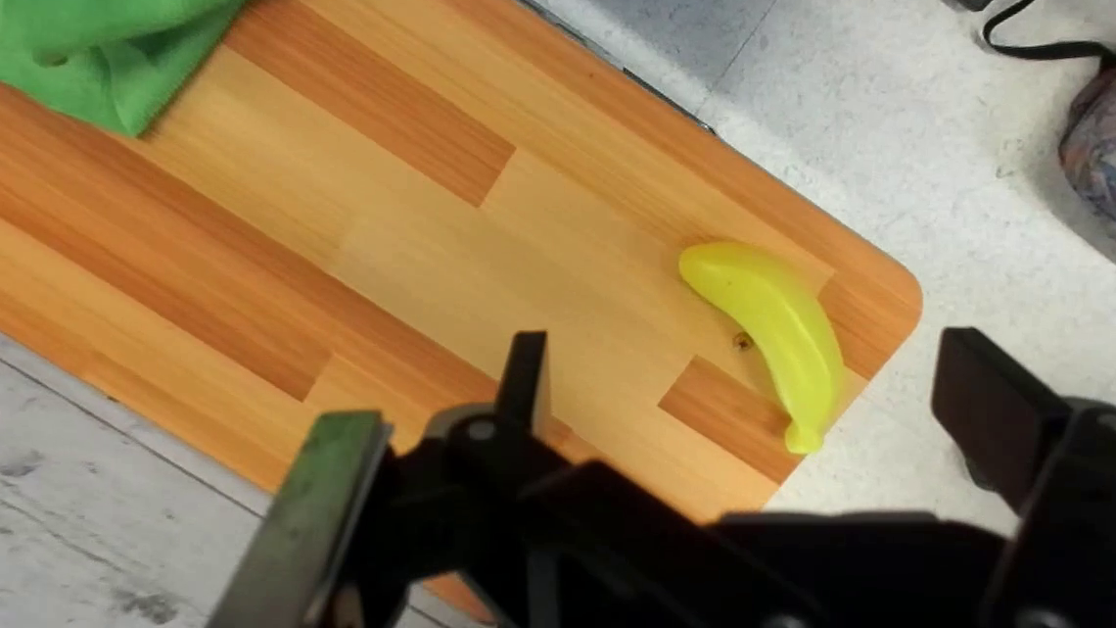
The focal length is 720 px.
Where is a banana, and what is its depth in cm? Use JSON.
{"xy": [737, 276], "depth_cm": 28.5}
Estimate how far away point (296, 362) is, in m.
0.324
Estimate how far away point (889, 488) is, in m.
1.101
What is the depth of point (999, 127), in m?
0.905
